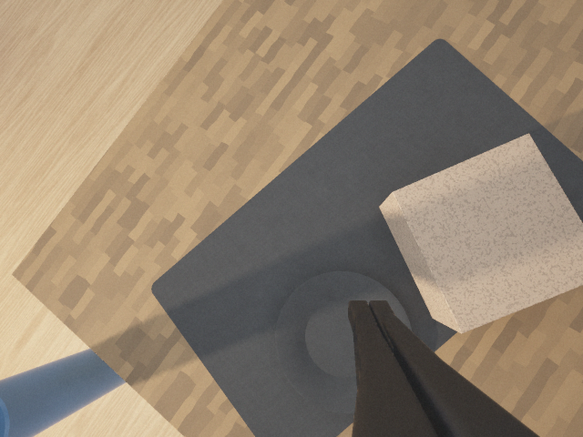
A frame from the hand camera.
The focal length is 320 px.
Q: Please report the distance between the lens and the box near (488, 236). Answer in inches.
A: About 11.6 inches
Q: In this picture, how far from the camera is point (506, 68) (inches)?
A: About 15.7 inches
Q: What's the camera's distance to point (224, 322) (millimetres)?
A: About 395 millimetres
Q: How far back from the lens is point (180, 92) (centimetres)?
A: About 44.8 centimetres
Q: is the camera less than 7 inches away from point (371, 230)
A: No
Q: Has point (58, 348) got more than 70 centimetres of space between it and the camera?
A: Yes
